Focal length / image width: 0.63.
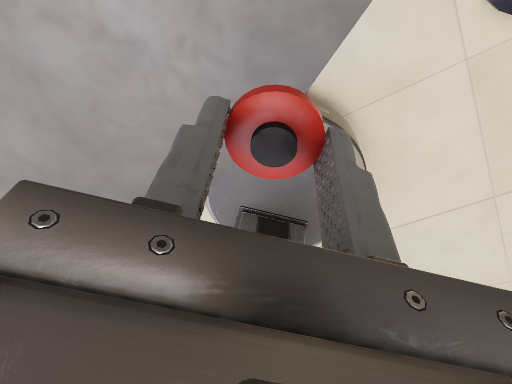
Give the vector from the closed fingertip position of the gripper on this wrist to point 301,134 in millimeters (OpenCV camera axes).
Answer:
(11, 3, -11)

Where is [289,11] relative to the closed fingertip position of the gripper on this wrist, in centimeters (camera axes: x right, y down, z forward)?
(1.3, -8.7, 5.8)

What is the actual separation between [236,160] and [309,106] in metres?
0.041

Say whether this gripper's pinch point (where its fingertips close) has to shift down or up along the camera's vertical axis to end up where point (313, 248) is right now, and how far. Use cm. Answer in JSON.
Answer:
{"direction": "down", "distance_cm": 3.9}

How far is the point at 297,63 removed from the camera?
0.228 metres

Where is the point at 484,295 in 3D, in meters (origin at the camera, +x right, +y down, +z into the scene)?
(0.049, 0.022, 0.071)

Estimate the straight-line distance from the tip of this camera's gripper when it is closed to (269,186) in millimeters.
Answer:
863

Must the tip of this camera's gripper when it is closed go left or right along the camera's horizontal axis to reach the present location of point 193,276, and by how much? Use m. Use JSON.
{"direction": "left", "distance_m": 0.019}

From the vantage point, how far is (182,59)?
0.761ft

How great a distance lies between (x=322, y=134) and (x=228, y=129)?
0.132ft

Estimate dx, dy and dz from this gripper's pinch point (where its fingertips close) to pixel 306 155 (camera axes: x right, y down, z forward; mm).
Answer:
(14, 11, -4)

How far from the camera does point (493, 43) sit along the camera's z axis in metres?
0.945

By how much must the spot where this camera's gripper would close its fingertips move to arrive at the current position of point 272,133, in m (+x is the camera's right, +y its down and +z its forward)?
(-0.002, 0.003, -0.016)

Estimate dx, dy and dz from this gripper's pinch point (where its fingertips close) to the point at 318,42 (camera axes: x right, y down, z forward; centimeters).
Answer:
(3.3, -7.2, 6.9)

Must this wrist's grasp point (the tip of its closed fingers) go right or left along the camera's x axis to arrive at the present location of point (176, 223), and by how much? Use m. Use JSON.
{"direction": "left", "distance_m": 0.024}

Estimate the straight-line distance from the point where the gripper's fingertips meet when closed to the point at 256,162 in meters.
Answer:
0.016

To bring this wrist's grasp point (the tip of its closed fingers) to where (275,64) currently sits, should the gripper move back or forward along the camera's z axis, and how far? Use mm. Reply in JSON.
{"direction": "forward", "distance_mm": 79}

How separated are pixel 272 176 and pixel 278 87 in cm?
4.1

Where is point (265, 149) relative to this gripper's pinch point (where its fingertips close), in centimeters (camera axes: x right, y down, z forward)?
(-0.4, 0.9, -1.1)

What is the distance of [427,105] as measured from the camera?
107.5 centimetres
